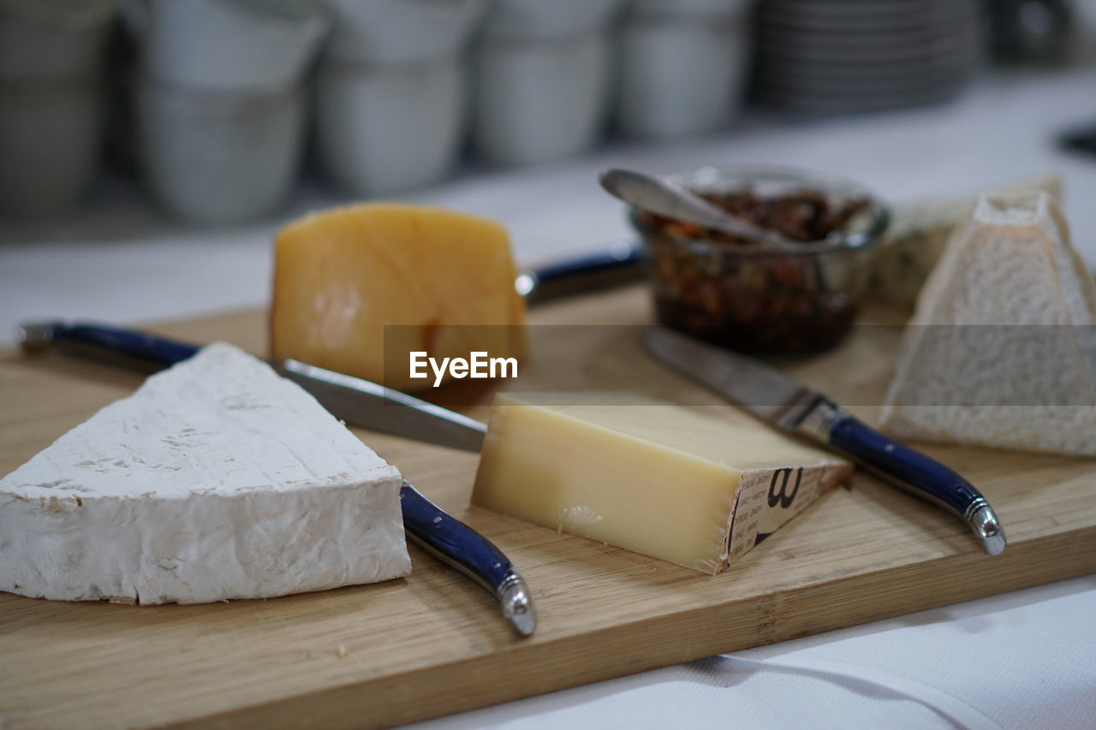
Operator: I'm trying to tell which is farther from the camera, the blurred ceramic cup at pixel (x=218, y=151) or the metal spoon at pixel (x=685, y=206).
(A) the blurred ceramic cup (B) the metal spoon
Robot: (A)
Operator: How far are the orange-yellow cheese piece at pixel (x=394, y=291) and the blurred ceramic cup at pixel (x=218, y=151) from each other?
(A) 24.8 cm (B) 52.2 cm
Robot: (A)
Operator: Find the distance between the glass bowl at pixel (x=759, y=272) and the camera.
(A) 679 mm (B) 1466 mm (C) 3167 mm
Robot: (A)
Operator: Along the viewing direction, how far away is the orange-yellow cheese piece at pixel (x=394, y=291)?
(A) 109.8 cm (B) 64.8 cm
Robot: (B)
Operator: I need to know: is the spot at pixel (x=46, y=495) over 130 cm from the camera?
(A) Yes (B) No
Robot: (B)
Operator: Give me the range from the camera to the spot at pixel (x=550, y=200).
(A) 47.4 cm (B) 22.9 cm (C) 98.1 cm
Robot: (C)
